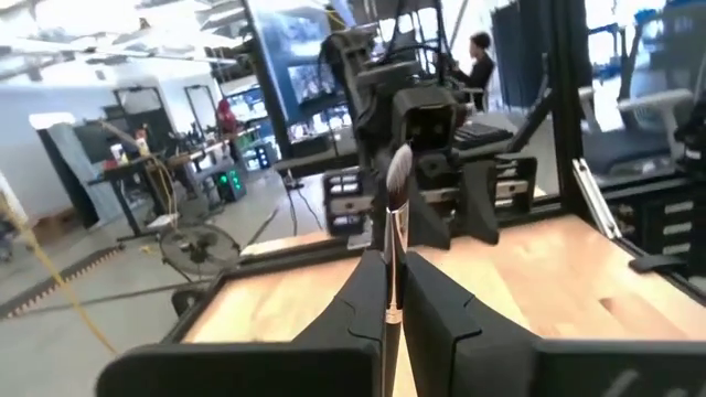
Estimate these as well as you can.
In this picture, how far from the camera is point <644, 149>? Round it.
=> The camera is 1.8 m from point <644, 149>.
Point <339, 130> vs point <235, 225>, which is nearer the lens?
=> Point <339, 130> is closer to the camera.
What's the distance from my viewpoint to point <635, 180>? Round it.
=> The depth is 0.7 m.
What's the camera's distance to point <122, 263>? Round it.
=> It's 3.8 m away.
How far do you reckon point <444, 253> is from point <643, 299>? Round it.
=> Somewhere around 0.3 m.
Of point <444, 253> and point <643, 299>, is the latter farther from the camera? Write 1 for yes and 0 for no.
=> 0
